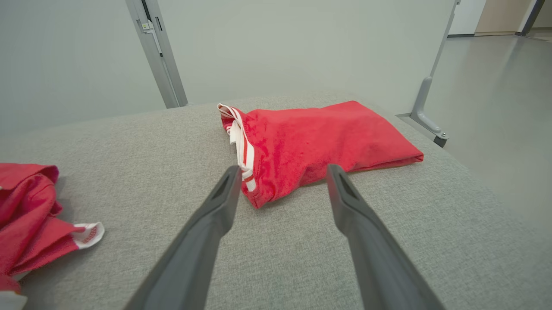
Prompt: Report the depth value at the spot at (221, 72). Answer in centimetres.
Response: Along the camera's viewing axis, the spot at (221, 72) is 70.1 centimetres out.

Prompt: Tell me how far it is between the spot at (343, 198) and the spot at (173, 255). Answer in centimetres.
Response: The spot at (343, 198) and the spot at (173, 255) sit about 6.2 centimetres from each other.

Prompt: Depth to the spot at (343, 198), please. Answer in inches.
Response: The spot at (343, 198) is at a depth of 3.3 inches.

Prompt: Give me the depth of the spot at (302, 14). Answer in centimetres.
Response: The spot at (302, 14) lies at roughly 64.2 centimetres from the camera.

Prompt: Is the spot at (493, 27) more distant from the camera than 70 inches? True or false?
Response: true

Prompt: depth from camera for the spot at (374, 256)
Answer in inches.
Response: From the lens, the spot at (374, 256) is about 2.5 inches away.

